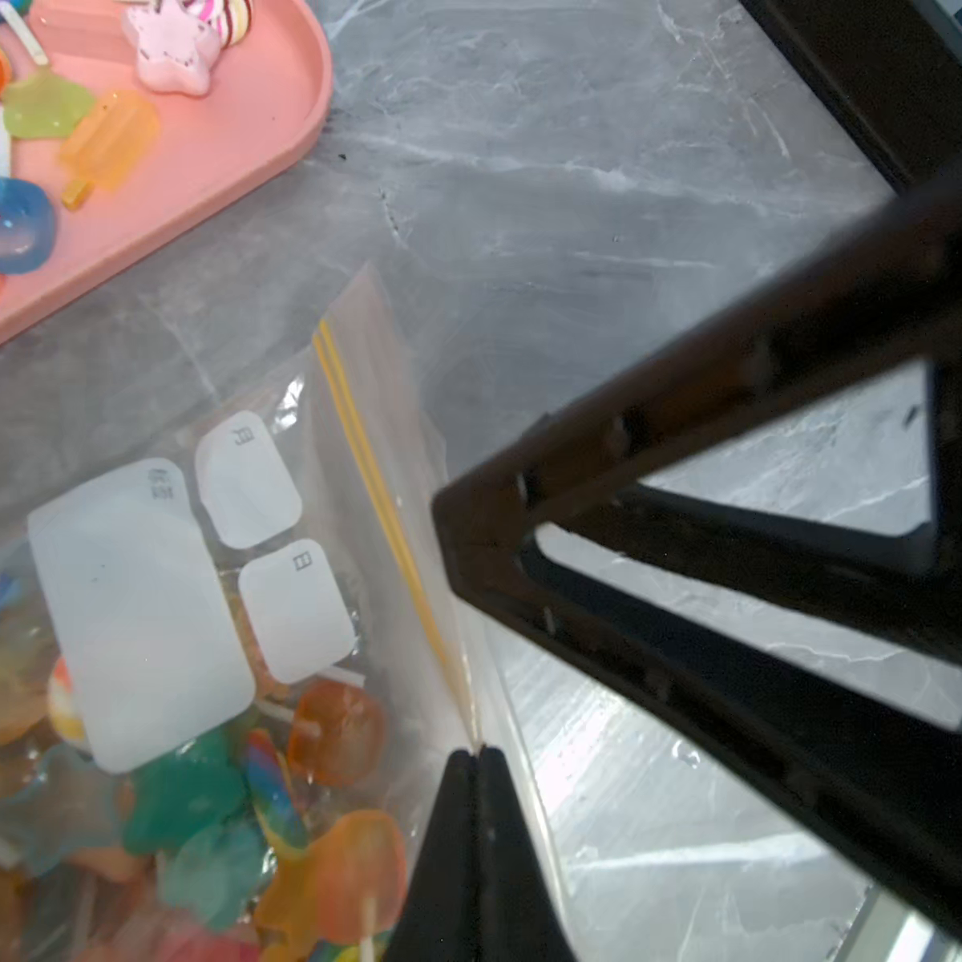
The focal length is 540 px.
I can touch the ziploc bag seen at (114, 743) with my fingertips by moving 66 millimeters to the left, 4 millimeters up and 4 millimeters forward.
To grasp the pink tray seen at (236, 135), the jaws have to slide left.
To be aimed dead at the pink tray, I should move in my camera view up.
